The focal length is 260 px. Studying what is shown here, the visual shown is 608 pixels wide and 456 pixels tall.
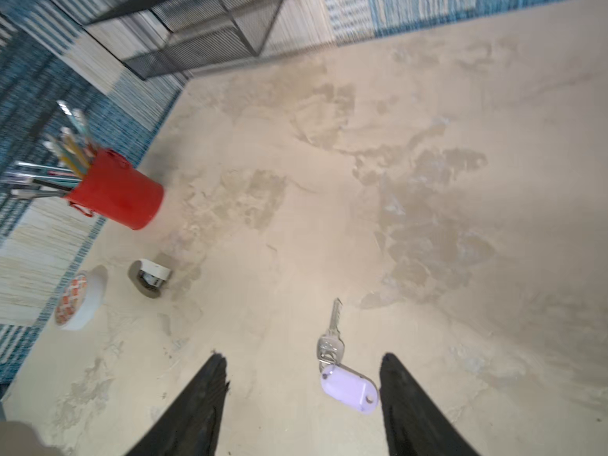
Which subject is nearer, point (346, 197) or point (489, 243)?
point (489, 243)

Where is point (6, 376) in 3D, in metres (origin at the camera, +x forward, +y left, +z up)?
(0.522, 0.593, -0.276)

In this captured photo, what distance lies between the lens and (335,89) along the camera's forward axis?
37.8 centimetres

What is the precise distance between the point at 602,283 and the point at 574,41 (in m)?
0.222

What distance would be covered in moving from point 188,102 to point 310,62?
317mm

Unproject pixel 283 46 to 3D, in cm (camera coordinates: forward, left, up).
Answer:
(47.8, 3.8, 31.0)

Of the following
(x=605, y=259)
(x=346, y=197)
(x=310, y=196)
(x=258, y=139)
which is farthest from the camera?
(x=258, y=139)

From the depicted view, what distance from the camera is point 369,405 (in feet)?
0.694

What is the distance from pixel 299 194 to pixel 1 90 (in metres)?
0.559

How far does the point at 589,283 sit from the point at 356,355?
17.2cm

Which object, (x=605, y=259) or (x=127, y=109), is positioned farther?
(x=127, y=109)

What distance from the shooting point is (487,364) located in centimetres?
19.0

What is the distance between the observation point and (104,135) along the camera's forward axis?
57.6cm

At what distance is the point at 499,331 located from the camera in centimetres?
19.4

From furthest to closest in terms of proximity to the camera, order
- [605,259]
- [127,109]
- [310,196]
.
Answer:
1. [127,109]
2. [310,196]
3. [605,259]

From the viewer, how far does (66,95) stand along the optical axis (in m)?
0.514

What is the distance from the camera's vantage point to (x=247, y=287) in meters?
0.312

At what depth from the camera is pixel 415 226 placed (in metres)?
0.251

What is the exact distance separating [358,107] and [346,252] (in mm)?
188

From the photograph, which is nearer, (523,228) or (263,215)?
(523,228)

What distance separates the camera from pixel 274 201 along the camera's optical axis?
13.63 inches

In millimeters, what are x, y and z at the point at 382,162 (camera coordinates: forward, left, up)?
(295, -88, 69)

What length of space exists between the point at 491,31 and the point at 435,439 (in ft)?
1.283
